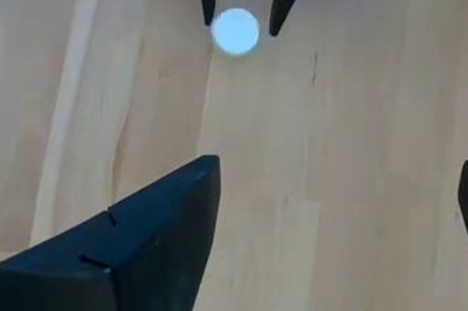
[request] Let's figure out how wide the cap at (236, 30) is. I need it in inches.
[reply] Somewhere near 1.1 in.
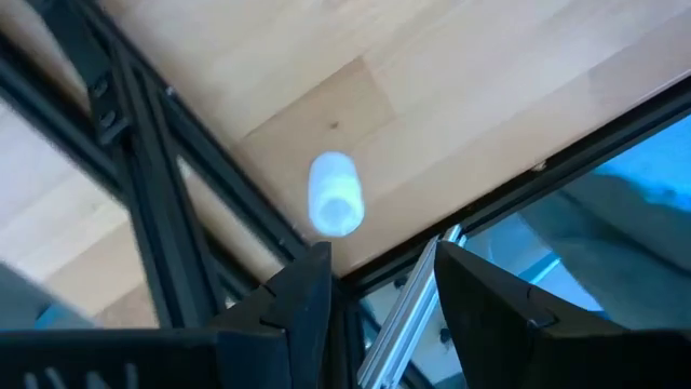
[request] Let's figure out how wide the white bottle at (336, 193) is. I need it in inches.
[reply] Somewhere near 1.3 in.
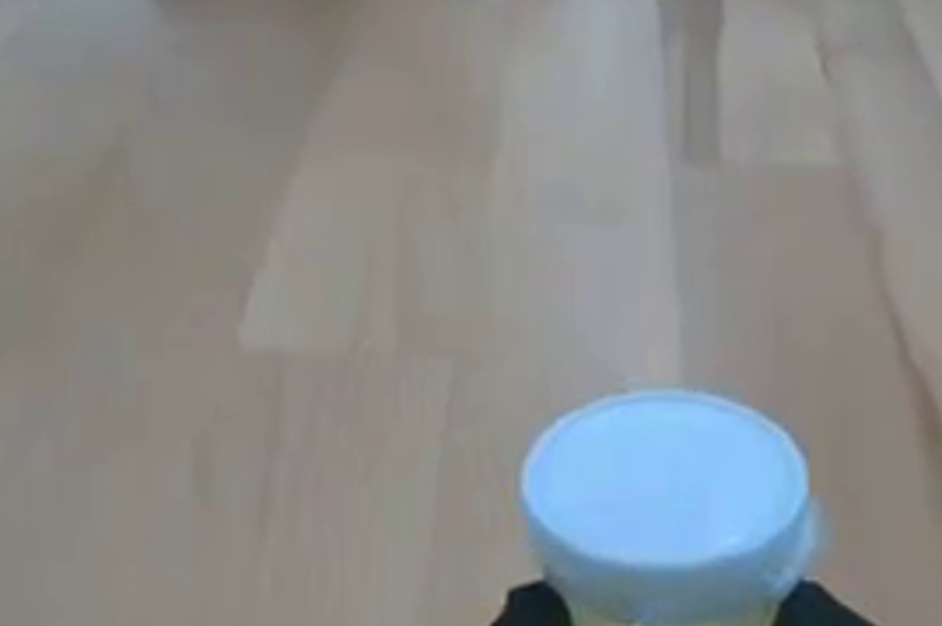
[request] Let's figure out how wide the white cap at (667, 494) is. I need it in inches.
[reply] Somewhere near 1.0 in.
